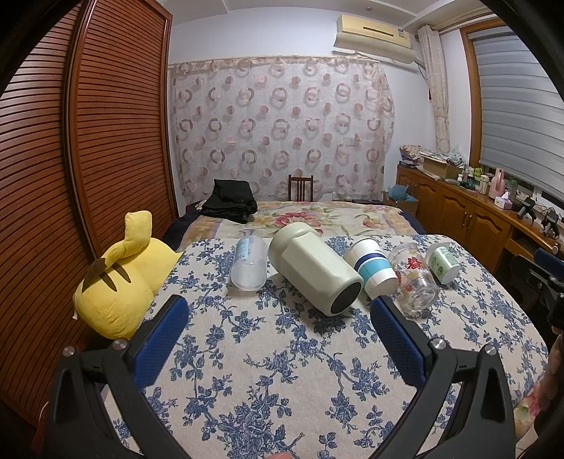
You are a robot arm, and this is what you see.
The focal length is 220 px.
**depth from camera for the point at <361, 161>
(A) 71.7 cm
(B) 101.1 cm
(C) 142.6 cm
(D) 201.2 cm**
(D)

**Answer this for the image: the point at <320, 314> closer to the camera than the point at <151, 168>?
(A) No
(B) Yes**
(B)

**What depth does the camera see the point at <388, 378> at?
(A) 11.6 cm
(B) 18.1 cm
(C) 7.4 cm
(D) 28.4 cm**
(B)

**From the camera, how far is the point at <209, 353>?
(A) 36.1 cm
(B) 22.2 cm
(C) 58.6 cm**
(B)

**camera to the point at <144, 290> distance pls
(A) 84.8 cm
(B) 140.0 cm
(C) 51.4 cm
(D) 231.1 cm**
(C)

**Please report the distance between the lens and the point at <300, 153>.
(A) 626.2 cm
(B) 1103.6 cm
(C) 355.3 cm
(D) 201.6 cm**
(D)

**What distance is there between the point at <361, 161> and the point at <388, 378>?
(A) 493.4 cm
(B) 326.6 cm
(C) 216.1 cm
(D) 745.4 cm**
(C)

